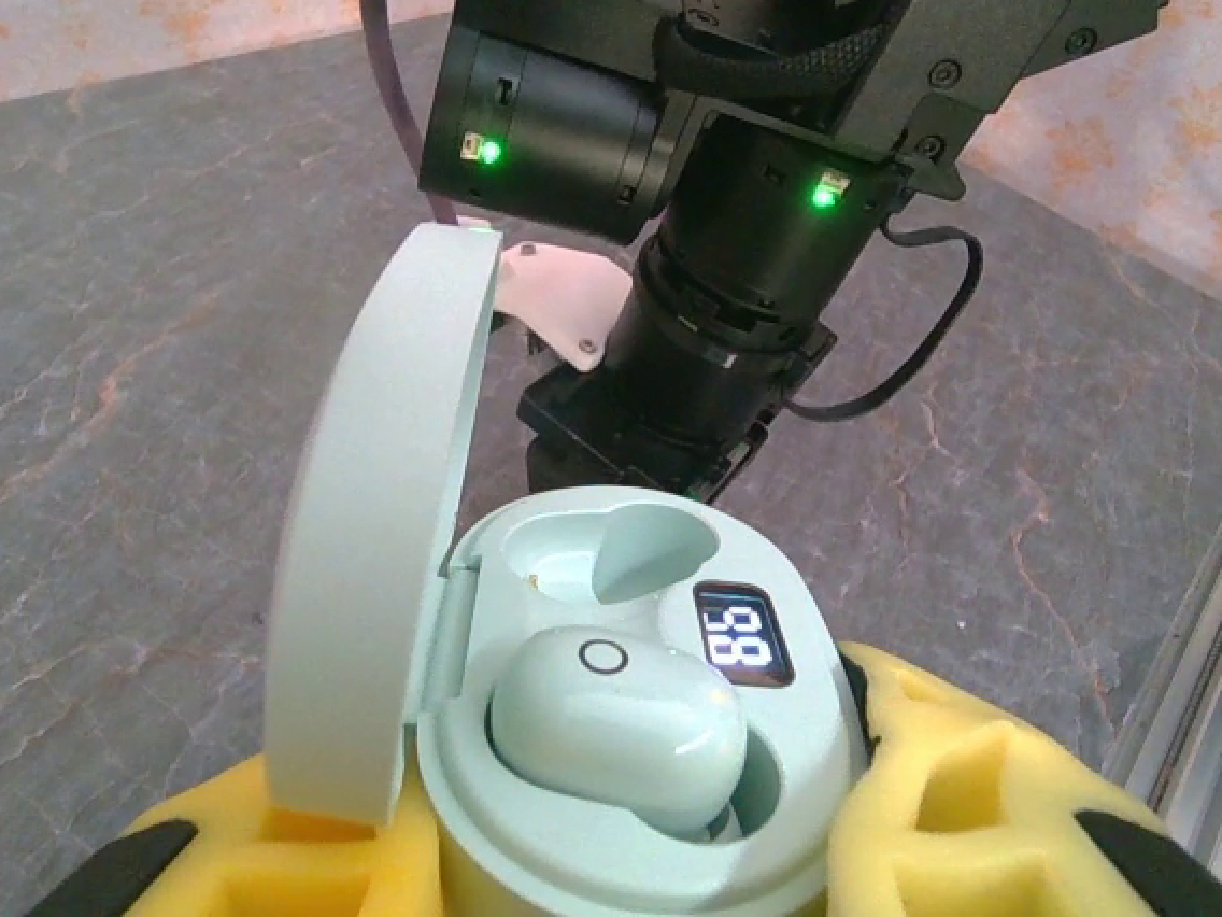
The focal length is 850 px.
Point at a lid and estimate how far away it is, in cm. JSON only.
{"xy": [381, 474], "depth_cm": 5.8}
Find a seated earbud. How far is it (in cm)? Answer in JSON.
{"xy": [612, 717], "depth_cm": 6.7}
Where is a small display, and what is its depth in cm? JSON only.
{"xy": [745, 646], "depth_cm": 8.2}
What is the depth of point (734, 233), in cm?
22.7
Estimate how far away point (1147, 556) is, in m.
0.44
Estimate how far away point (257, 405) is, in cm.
40.2
